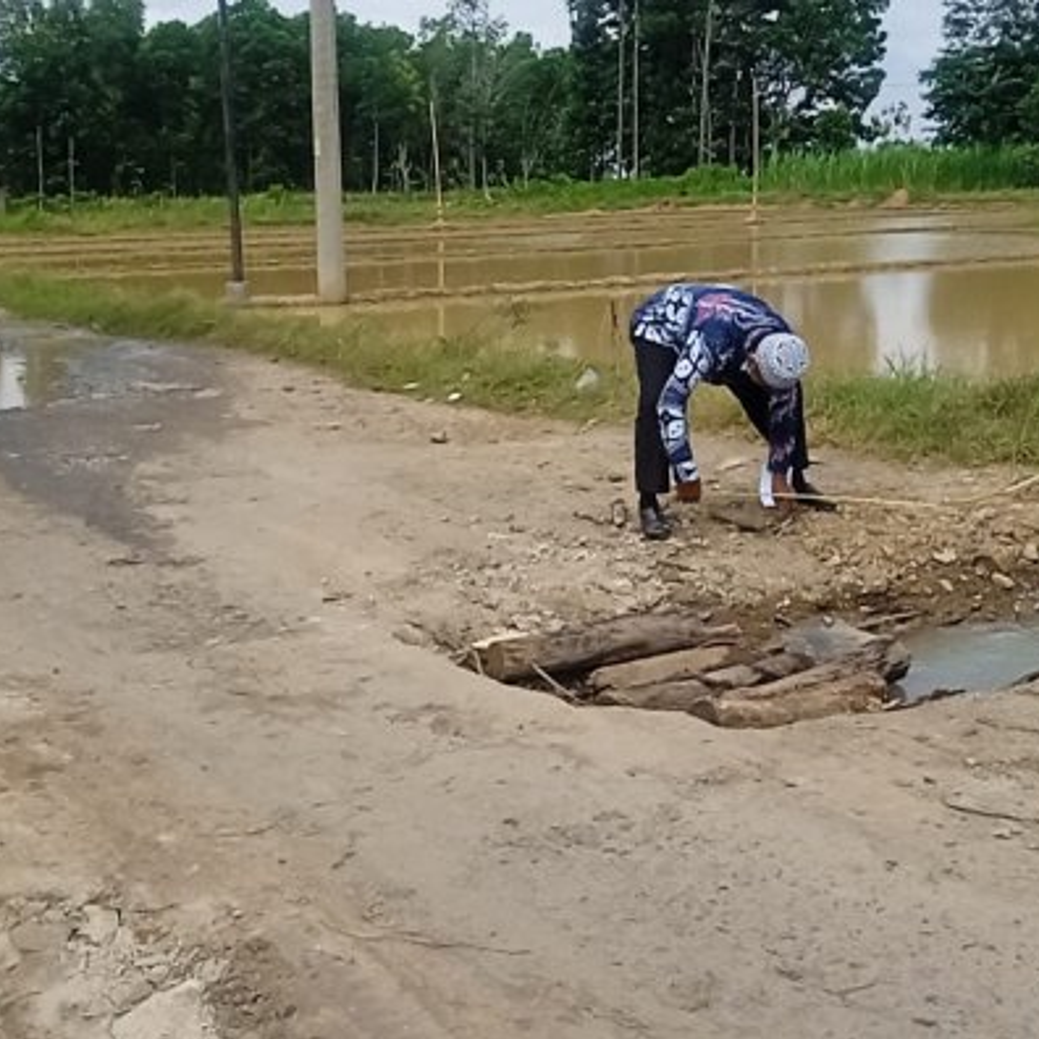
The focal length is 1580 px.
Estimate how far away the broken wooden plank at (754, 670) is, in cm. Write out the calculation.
Endpoints: (704, 684), (805, 661)
Real size ≈ 34.1 cm
Apparent size = √((805 − 704)² + (684 − 661)²) = 104 px
Distance from the camera = focal length × real size / apparent size = 1580 × 34.1 / 104 = 518.1 cm
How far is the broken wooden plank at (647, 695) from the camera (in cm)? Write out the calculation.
Endpoints: (596, 695), (711, 695)
Real size ≈ 37.0 cm
Apparent size = 711 − 596 = 115 px
Distance from the camera = focal length × real size / apparent size = 1580 × 37.0 / 115 = 508.3 cm
